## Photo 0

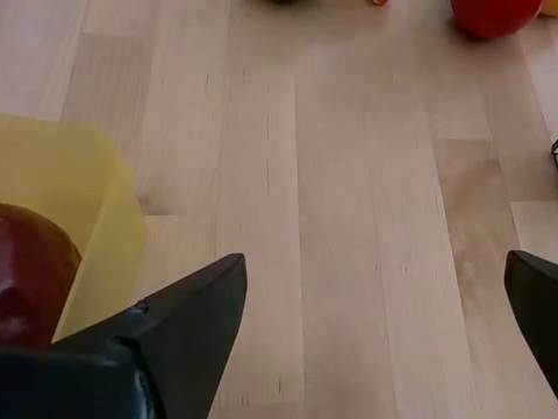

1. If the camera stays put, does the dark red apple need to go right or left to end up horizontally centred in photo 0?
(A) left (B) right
(B) right
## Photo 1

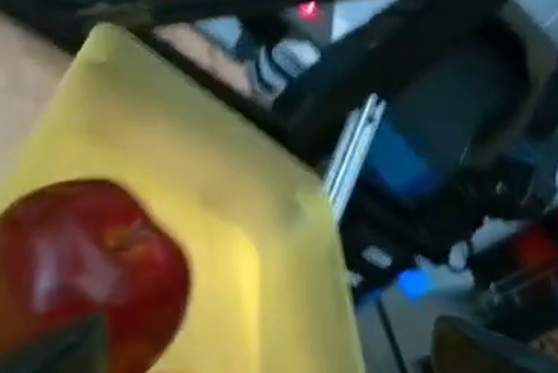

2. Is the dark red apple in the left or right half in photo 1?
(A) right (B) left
(B) left
